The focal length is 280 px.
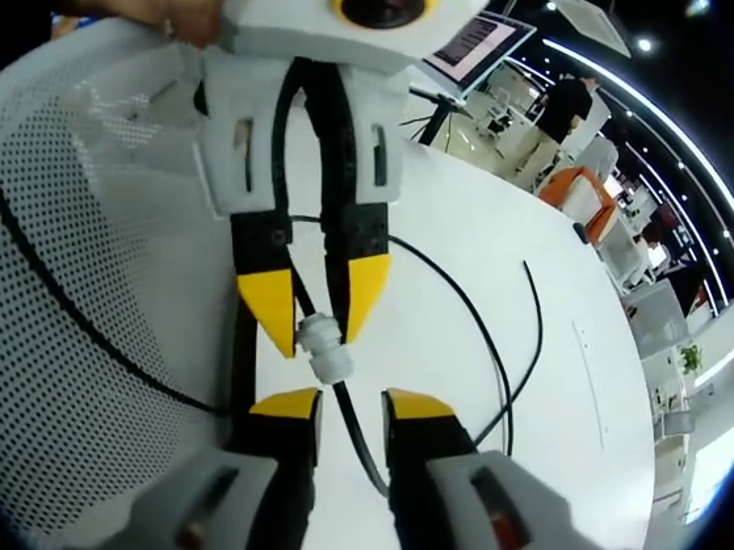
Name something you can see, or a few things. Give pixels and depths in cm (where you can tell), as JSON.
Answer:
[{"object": "gland", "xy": [323, 345], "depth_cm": 11.5}, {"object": "cable", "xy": [353, 431]}]

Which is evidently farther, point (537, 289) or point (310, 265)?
point (537, 289)

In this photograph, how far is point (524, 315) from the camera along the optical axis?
382 mm

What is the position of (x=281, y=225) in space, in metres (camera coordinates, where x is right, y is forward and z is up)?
(-0.031, 0.095, 0.018)

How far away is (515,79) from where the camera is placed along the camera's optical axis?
3.42 m

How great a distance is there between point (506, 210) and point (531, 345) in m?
0.35

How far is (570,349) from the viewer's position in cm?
39.4

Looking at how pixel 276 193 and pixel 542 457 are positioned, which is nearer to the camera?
pixel 276 193

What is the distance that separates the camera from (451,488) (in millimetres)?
47

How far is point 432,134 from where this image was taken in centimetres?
65.7

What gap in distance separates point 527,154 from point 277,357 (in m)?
2.91

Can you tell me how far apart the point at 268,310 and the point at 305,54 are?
0.10 m

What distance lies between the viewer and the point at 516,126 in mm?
3028

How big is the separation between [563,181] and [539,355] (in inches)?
83.61

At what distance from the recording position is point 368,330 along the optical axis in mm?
265

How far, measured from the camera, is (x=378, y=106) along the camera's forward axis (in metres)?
0.10

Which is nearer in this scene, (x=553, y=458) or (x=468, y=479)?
(x=468, y=479)

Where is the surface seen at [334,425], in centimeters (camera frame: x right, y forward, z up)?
(-2.5, 19.9, -12.2)
